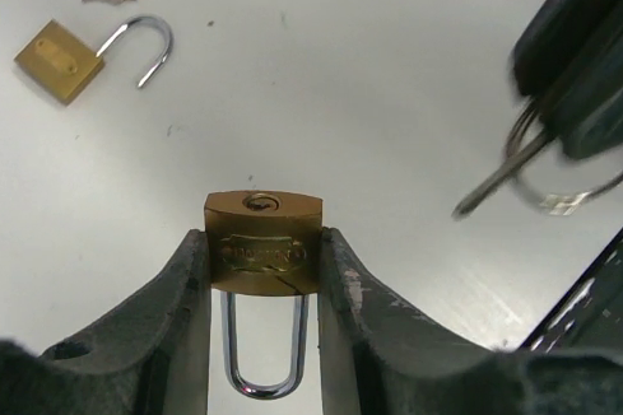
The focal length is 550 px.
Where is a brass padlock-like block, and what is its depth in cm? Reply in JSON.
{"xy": [264, 223], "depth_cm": 13.6}
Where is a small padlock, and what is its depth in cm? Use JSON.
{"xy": [57, 60], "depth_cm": 47.5}
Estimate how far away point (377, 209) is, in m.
0.42
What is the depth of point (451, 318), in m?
0.40
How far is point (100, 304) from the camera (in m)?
0.43
